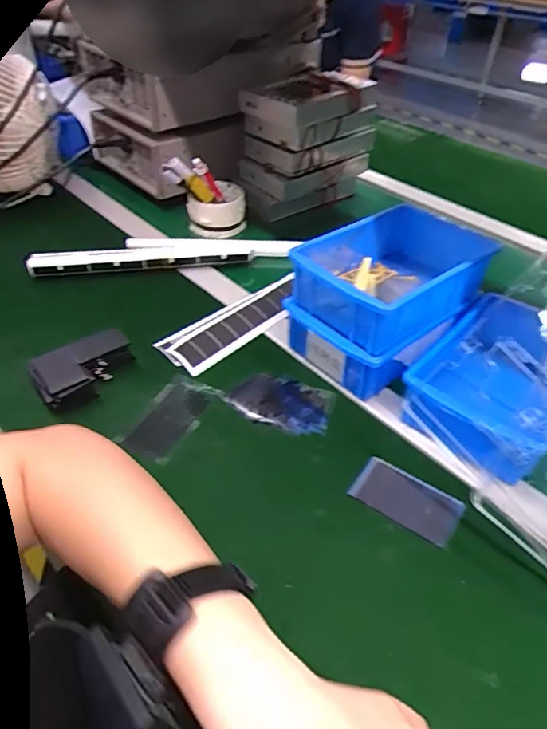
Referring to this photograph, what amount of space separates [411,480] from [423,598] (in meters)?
0.106

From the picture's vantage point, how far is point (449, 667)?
356 mm

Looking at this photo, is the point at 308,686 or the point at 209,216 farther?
the point at 209,216

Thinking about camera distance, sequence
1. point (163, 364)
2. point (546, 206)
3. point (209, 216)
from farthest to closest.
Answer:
point (546, 206)
point (209, 216)
point (163, 364)

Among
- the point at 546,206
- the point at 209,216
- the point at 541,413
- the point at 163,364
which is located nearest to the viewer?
the point at 541,413

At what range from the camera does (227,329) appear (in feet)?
1.964

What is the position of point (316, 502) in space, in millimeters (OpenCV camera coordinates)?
(37, 120, 444)

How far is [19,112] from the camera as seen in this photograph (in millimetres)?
719

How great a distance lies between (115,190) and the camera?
0.906 m

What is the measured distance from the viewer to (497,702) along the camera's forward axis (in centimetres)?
34.0

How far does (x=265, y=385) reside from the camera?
1.803 ft

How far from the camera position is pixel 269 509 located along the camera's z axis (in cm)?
43.6

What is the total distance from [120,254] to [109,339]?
0.628ft

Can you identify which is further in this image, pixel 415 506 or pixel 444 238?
pixel 444 238

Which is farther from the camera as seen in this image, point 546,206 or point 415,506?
point 546,206

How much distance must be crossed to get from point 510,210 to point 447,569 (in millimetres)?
821

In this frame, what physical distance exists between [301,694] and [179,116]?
3.040 feet

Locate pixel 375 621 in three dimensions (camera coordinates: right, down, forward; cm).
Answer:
(7.6, 19.0, 37.7)

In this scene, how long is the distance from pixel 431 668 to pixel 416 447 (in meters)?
0.191

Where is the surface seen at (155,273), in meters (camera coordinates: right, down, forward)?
(-0.160, -0.124, 0.693)

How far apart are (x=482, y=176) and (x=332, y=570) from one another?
883 millimetres

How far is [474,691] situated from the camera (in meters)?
0.345

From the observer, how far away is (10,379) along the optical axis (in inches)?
21.94
